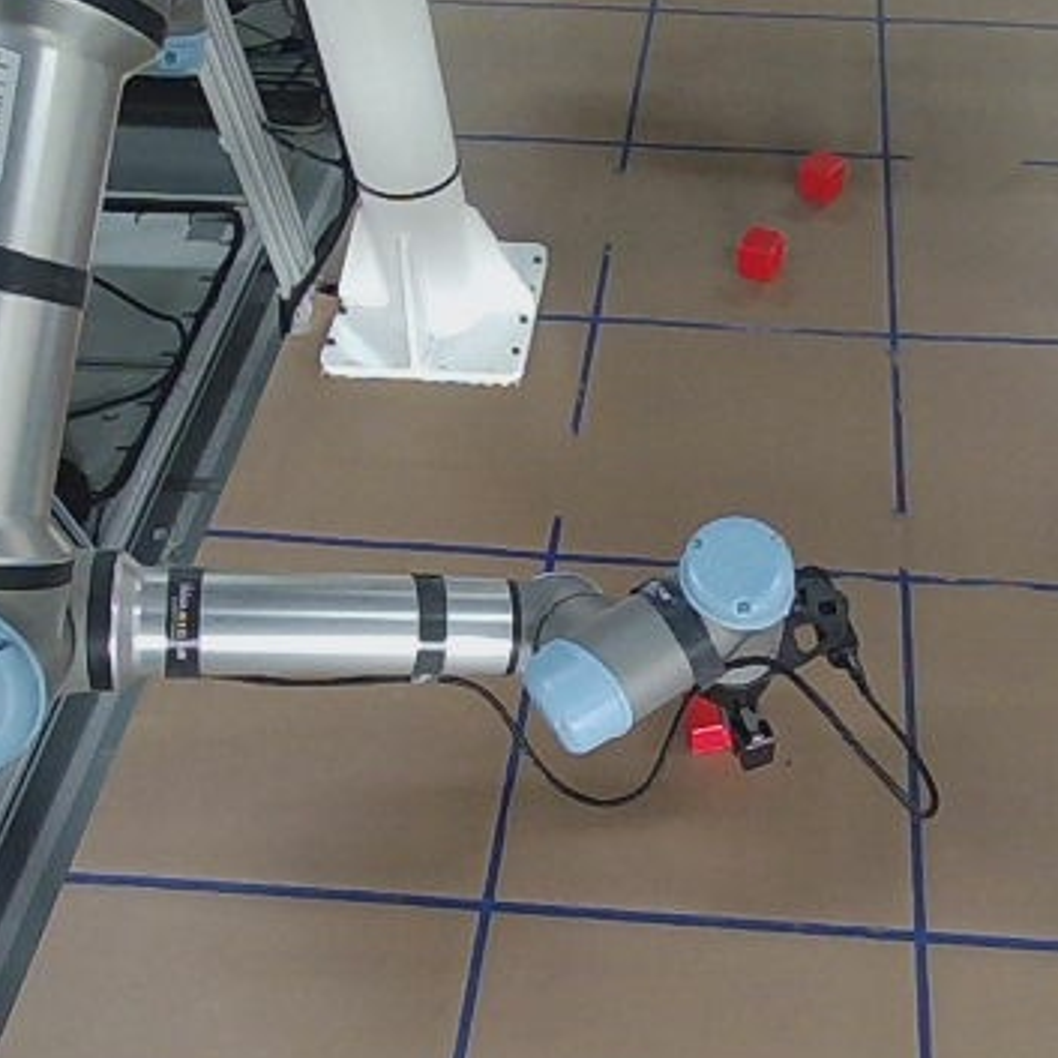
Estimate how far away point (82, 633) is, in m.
0.701
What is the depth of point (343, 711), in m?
1.141
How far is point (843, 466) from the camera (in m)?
1.337
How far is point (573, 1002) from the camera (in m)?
0.974
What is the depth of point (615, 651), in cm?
71.9
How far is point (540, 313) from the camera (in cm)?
147.6
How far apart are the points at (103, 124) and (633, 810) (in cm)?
72.2
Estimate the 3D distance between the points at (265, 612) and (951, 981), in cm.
65.7
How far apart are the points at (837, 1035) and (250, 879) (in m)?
0.559
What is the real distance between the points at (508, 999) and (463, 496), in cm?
58.9
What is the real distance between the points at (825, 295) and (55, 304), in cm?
110.5
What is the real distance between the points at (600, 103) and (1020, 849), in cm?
134.5
